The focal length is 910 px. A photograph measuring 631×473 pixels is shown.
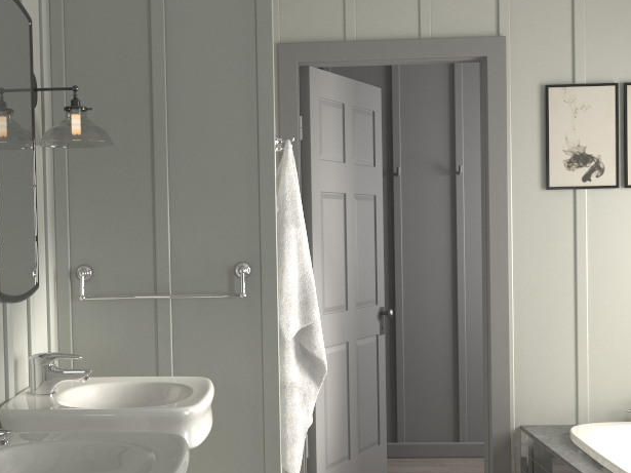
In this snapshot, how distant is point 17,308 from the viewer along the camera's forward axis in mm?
2557

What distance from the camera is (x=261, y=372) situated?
10.1 ft

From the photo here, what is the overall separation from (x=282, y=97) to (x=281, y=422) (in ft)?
5.09

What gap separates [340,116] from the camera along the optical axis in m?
4.43

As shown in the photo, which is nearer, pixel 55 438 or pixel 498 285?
pixel 55 438

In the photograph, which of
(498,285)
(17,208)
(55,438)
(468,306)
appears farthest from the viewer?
(468,306)

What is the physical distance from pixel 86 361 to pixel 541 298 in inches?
83.0

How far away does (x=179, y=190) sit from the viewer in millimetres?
3070

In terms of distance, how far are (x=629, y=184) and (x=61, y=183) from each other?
2.51 metres

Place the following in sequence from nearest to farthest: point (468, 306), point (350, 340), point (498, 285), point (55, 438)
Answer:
point (55, 438)
point (498, 285)
point (350, 340)
point (468, 306)

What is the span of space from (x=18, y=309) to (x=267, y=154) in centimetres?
99

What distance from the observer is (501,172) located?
13.6 ft

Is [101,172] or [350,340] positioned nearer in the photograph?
[101,172]

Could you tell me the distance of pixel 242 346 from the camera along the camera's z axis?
121 inches

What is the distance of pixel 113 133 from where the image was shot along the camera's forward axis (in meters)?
3.06

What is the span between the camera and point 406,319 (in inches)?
215

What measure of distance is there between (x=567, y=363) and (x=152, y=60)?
232cm

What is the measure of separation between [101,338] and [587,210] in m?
2.28

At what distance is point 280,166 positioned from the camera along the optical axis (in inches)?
129

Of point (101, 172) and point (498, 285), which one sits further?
point (498, 285)

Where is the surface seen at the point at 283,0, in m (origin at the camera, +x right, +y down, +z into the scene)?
(-0.14, -1.06, 4.11)

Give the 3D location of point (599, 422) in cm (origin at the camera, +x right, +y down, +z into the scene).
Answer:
(126, 83, 418)

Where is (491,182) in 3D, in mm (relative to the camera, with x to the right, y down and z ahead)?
(775, -239, 4132)
